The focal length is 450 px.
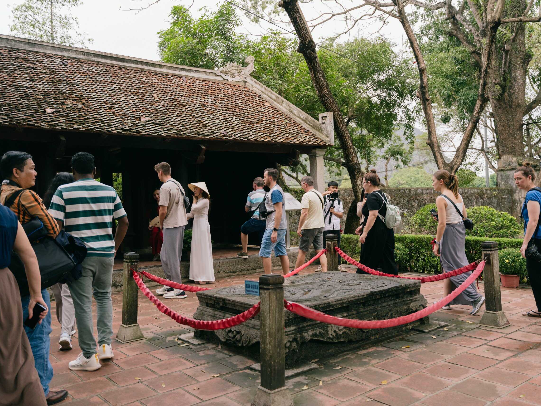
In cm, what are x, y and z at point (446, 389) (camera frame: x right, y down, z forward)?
(132, 140, 336)

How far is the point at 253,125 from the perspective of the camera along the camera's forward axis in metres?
11.5

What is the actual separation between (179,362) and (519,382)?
2842mm

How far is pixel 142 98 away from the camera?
1108 centimetres

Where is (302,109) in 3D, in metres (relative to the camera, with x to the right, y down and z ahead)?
(1.36, -3.98, 19.18)

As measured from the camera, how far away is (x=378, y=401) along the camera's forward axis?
10.5ft

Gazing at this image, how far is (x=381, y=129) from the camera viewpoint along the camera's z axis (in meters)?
20.9

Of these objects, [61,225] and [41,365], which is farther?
[61,225]

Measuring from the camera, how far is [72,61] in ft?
38.9

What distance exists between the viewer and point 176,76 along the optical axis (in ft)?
44.0

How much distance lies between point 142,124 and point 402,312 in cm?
687

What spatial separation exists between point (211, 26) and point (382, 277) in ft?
58.0

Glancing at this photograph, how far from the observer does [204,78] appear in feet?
45.4

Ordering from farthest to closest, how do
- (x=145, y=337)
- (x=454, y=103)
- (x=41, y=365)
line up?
(x=454, y=103) → (x=145, y=337) → (x=41, y=365)

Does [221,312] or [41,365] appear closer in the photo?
[41,365]

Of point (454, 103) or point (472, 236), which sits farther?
point (454, 103)

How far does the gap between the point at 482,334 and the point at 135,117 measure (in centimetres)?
795

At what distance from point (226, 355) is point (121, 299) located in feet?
11.5

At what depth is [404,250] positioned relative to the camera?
29.9ft

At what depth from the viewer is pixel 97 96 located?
1028 centimetres

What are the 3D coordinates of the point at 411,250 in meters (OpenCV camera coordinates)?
(2.88, 0.97, 9.12)

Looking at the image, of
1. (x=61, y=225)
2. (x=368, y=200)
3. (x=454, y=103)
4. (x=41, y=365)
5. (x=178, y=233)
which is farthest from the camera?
(x=454, y=103)

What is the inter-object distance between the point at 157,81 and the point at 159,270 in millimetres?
6006
